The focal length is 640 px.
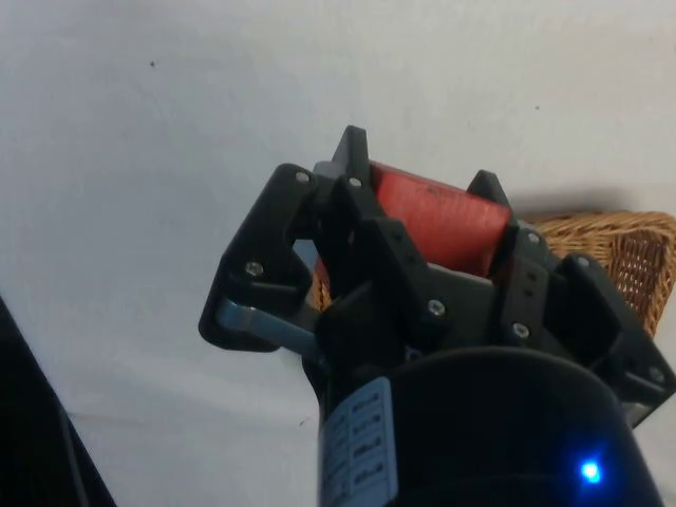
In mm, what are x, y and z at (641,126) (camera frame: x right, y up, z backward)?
(233, 108, -501)

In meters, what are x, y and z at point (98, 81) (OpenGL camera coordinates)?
(-0.163, 0.124, -0.437)

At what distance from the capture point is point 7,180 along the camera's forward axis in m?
0.477

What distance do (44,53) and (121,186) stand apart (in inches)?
4.20

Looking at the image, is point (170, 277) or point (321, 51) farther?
point (170, 277)

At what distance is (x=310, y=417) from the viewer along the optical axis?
2.265 feet

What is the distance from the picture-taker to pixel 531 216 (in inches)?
21.47

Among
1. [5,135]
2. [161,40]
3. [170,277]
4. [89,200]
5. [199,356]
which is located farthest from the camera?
[199,356]

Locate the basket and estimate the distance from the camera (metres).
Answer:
(618, 248), 0.558 metres

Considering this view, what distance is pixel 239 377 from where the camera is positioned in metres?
0.639

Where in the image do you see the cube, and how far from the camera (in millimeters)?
(435,217), 194 millimeters

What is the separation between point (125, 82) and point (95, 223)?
123 mm

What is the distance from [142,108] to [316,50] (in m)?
0.128

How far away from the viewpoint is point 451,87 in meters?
0.465

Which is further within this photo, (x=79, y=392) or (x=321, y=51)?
(x=79, y=392)

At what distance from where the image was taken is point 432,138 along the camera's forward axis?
48.9cm

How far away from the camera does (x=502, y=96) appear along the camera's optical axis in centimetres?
47.3

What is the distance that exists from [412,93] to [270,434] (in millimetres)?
410

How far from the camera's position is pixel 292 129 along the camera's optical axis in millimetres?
473
